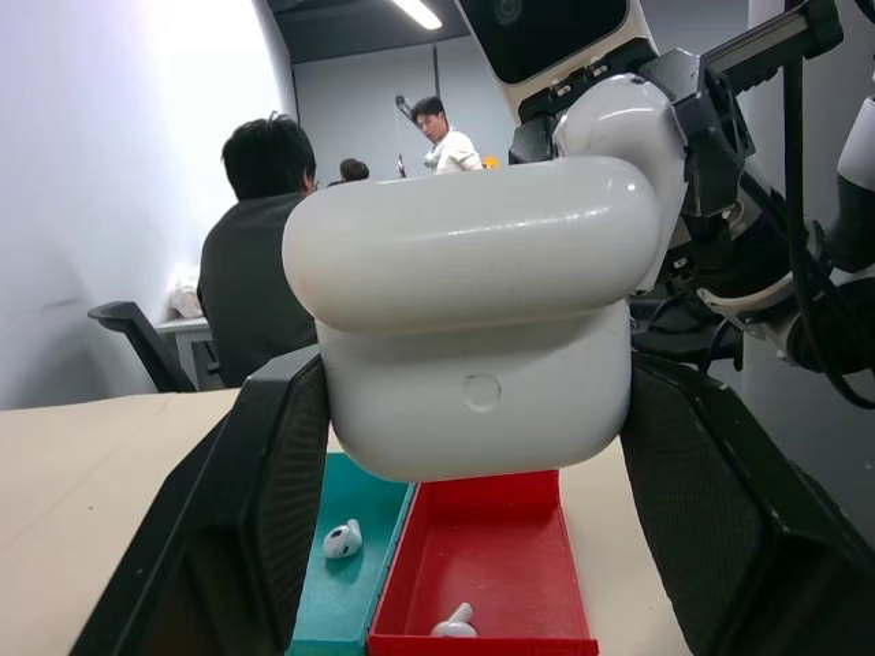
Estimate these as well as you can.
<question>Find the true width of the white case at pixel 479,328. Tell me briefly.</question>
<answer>I'd estimate 5.0 centimeters.</answer>
